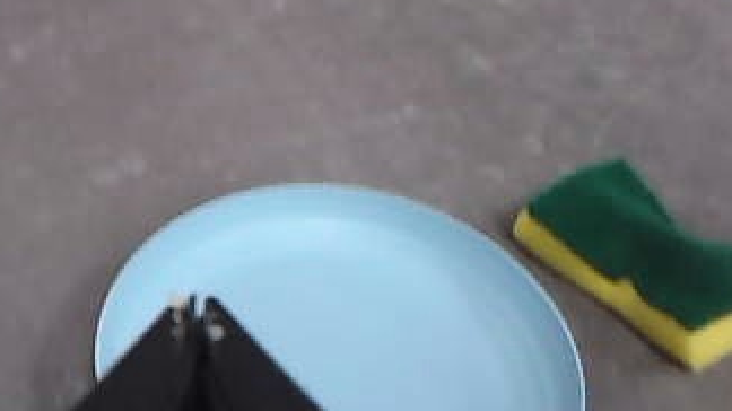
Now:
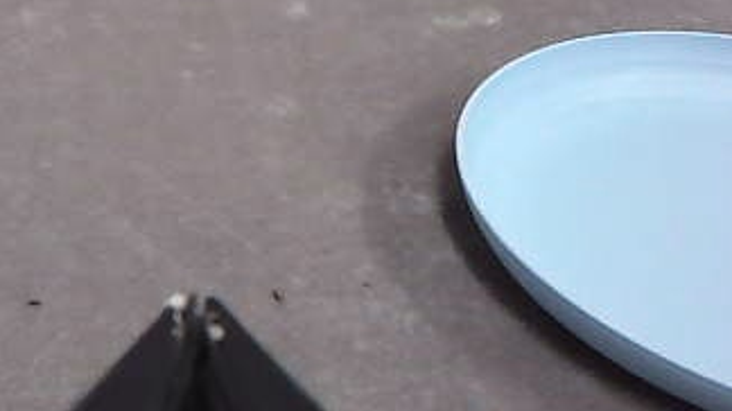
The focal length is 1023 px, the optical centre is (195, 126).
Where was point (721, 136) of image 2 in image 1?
[304, 275]
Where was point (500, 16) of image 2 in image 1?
[145, 162]
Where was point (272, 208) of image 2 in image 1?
out of view
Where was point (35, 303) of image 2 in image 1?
out of view
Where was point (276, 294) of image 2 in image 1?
out of view
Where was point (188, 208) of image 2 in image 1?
out of view
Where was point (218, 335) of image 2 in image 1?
on the gripper
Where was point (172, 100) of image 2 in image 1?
out of view
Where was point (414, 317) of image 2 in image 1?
out of view
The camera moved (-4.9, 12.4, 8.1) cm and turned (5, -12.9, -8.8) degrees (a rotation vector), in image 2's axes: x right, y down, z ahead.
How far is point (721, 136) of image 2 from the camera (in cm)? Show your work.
Match in image 1: (304, 275)
Lens distortion: small
With the camera's turn undone = (304, 275) rotated by (-5, 12.9, 8.8) degrees = (517, 412)
Parallax in y = 412 - 136 = 276 px
Pixels from centre = 412 - 126 = 286 px
Depth = (focal length * move down - pixels from centre * move ahead) / parallax = (1023 * 12.4 - 286 * 8.1) / 276 = (12685.2 - 2316.6) / 276 = 10368.6 / 276 = 37.6 cm
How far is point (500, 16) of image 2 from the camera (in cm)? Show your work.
Match in image 1: (145, 162)
Lens distortion: small
With the camera's turn undone = (145, 162) rotated by (-5, 12.9, 8.8) degrees = (365, 263)
Parallax in y = 263 - 16 = 247 px
Pixels from centre = 263 - 126 = 137 px
Depth = (focal length * move down - pixels from centre * move ahead) / parallax = (1023 * 12.4 - 137 * 8.1) / 247 = (12685.2 - 1109.7) / 247 = 11575.5 / 247 = 46.9 cm
